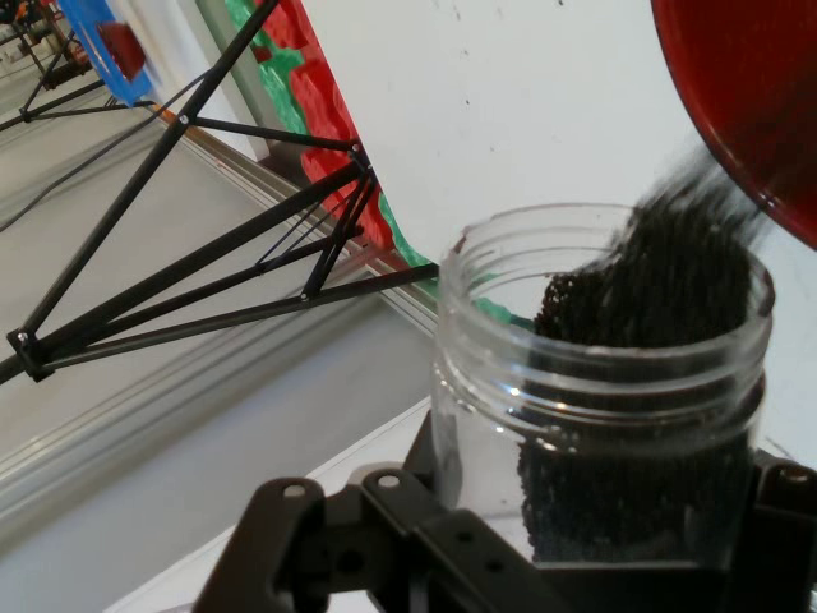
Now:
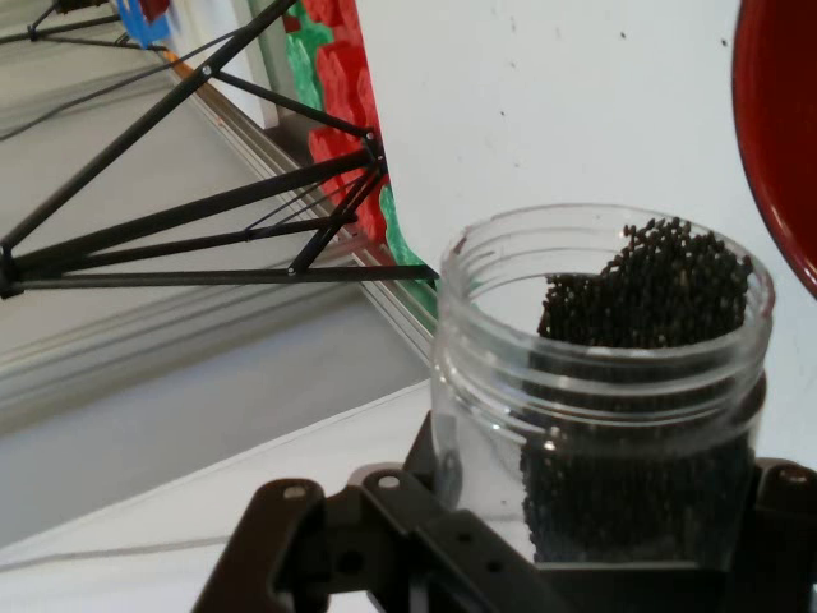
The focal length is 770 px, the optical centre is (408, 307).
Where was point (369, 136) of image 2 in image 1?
[355, 148]
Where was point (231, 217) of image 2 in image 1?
[242, 254]
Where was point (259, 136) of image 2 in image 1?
[257, 167]
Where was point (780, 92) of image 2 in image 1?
[708, 32]
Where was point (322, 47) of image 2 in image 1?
[293, 70]
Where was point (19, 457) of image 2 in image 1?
[86, 528]
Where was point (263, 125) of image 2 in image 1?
[255, 158]
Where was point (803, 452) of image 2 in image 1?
out of view
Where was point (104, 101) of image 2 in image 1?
[105, 166]
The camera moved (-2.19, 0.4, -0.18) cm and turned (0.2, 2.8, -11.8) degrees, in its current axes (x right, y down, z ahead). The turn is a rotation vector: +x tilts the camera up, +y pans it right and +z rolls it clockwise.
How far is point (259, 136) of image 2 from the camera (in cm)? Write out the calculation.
Same point in image 1: (257, 167)
Lens distortion: small
Corrected for the turn = (257, 167) rotated by (-0.2, -2.8, 11.8) degrees = (250, 136)
Disparity in x = 250 − 259 = -9 px, too small to triangulate
Estimated depth ≈ 175.2 cm
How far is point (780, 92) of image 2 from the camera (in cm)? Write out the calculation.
Same point in image 1: (708, 32)
Lens distortion: small
Corrected for the turn = (708, 32) rotated by (-0.2, -2.8, 11.8) degrees = (714, 102)
Disparity in x = 714 − 780 = -66 px
Pixels from centre = 714 − 408 = 306 px
Depth = (focal length × move right − pixels from centre × move ahead) ÷ disparity = (770 × (-2.19) − 306 × (-0.18)) ÷ (-66) = (-1686.3 − (-55.08)) ÷ (-66) = -1631.22 ÷ (-66) = 24.7 cm
